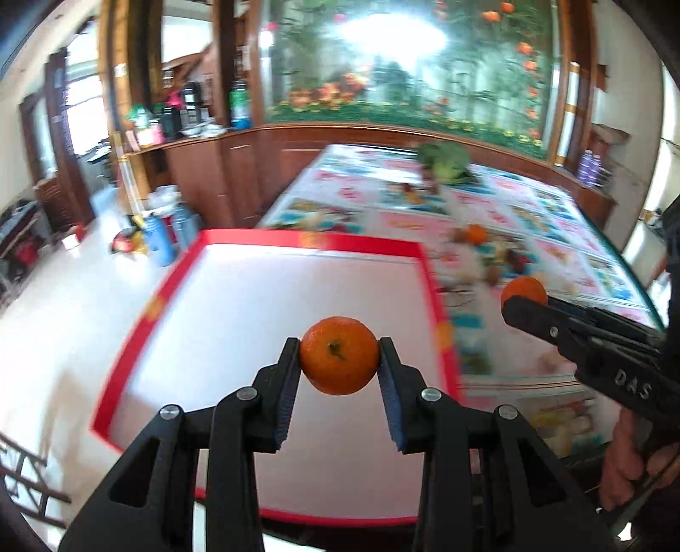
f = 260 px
<question>I need the actual distance from the mandarin at [338, 361] to the red-rimmed box at [271, 306], not the on-screen one. (Unit: mm) No need to be exact. Spell it out.</question>
<answer>One hundred fifty-one millimetres</answer>
<question>What gripper opening do I need for the mandarin, in mm? No need to be exact. Spell it out.</question>
<answer>Thirty-two millimetres</answer>
